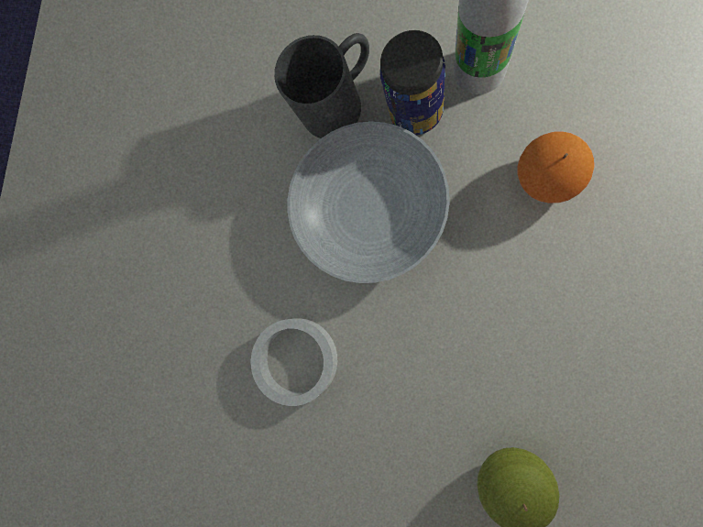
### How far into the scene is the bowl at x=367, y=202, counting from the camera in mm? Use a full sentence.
The bowl at x=367, y=202 appears at a camera distance of 528 mm.

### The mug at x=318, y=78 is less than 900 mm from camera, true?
Yes

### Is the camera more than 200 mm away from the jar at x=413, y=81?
Yes

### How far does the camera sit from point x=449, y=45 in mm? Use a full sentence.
The range from the camera to point x=449, y=45 is 530 mm.

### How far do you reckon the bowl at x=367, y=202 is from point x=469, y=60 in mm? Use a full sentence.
A string stretched from the bowl at x=367, y=202 to point x=469, y=60 would measure 184 mm.

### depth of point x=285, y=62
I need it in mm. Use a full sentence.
Point x=285, y=62 has a depth from the camera of 477 mm.

